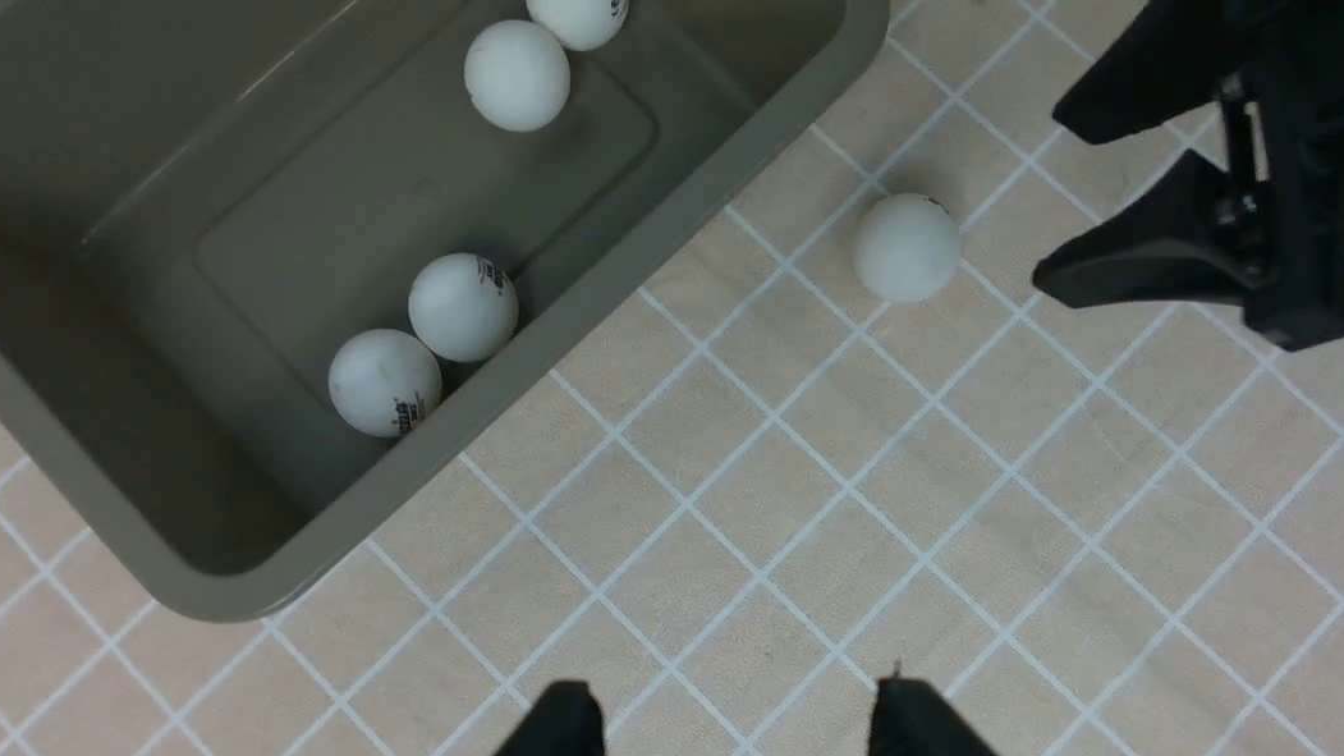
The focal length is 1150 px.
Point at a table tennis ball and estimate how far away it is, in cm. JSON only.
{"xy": [518, 78], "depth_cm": 43.5}
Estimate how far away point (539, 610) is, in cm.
43.7
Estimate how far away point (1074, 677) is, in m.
0.425
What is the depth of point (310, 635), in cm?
43.9
